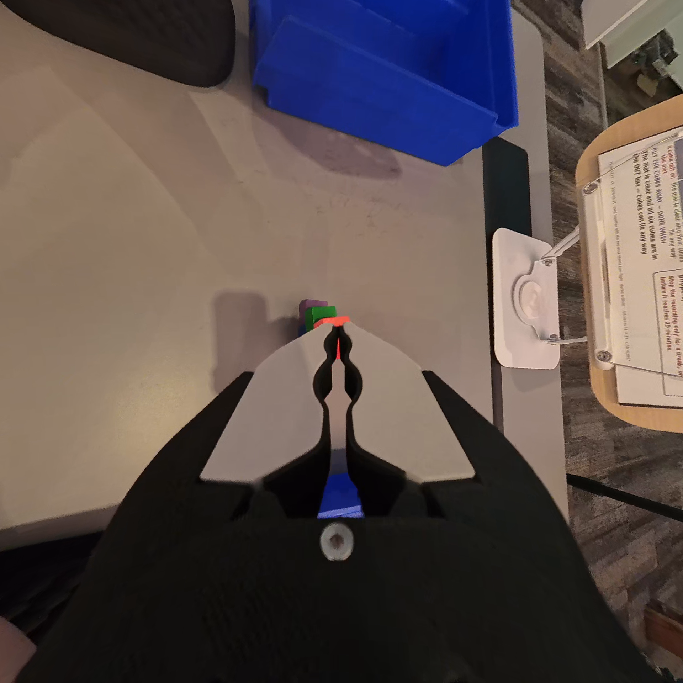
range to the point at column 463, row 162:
44.4 cm.
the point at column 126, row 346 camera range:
24.8 cm.
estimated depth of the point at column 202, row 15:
27.4 cm.
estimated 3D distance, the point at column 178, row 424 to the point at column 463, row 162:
52.1 cm.
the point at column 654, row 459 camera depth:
218.5 cm.
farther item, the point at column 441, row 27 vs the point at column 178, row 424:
The point at column 441, row 27.
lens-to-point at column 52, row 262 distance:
23.1 cm.
